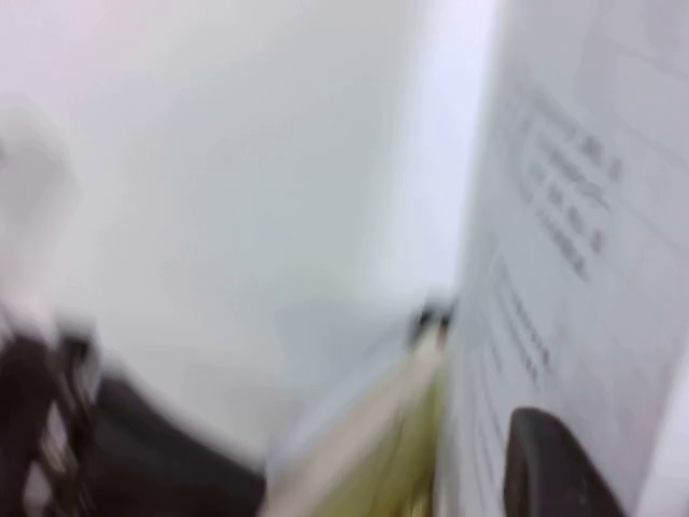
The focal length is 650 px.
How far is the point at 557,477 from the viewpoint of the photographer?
85 millimetres

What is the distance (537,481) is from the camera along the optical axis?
8.3 cm
